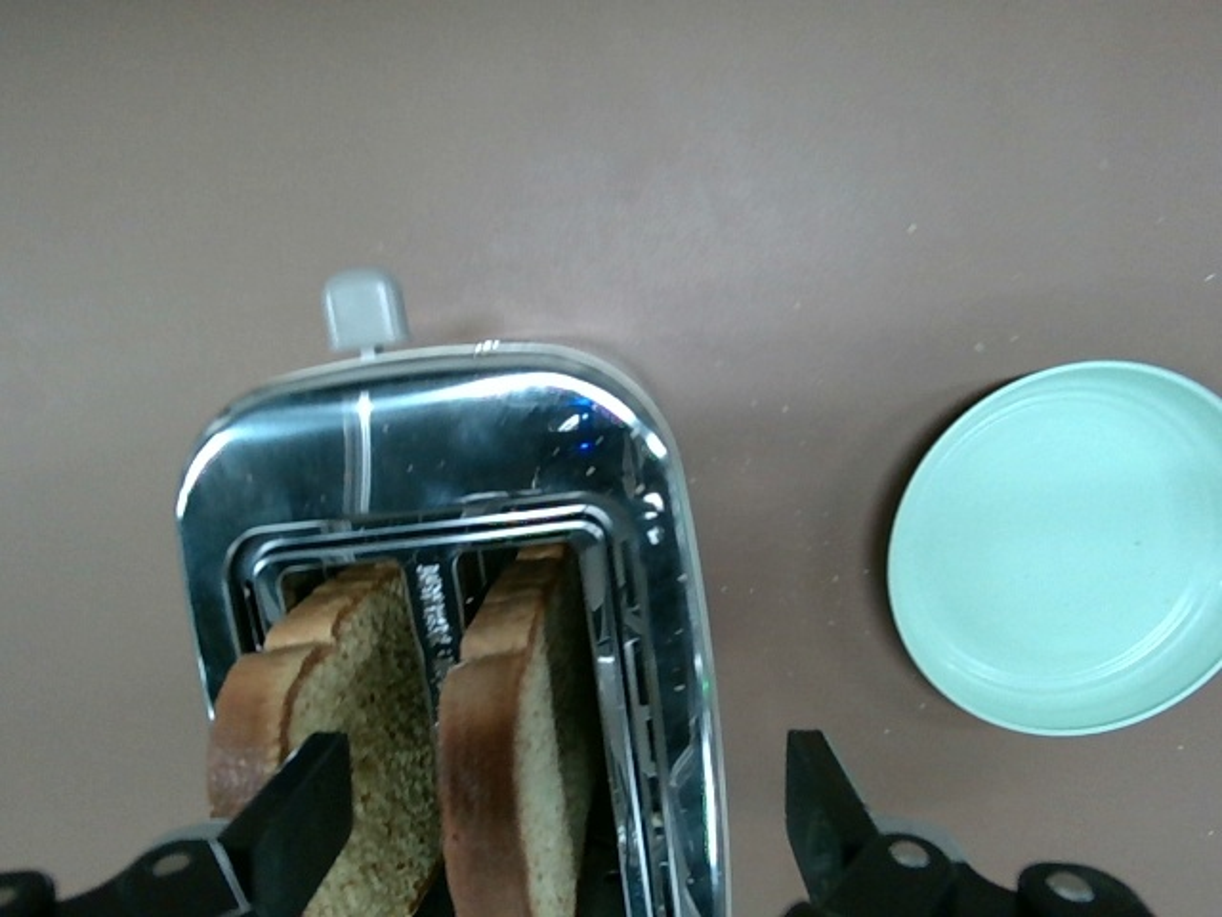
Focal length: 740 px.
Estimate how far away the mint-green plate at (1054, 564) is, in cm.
39.7
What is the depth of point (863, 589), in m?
0.402
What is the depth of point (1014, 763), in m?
0.420
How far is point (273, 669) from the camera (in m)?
0.190
